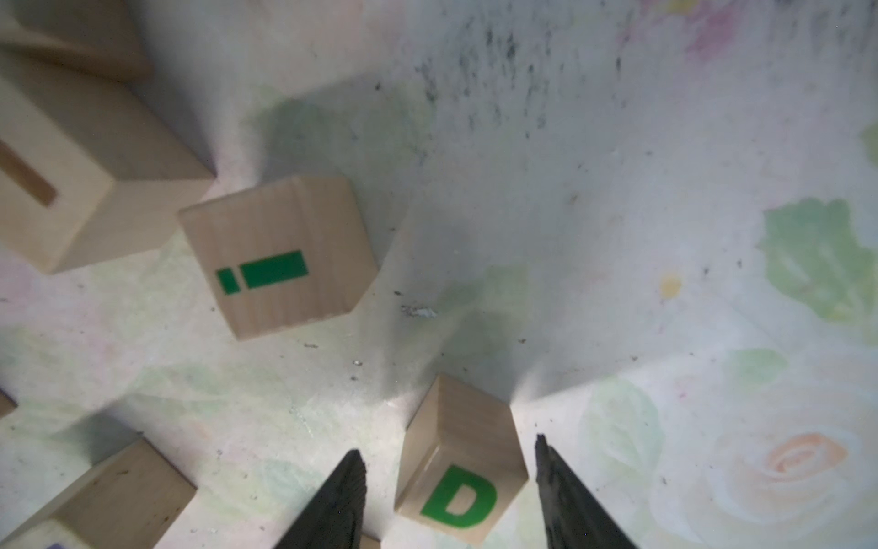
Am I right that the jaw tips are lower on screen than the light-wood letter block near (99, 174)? yes
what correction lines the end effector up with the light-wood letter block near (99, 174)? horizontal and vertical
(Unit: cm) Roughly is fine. left: 7 / up: 8
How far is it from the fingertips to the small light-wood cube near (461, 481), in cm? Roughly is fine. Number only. 1
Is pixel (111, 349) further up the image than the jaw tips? yes
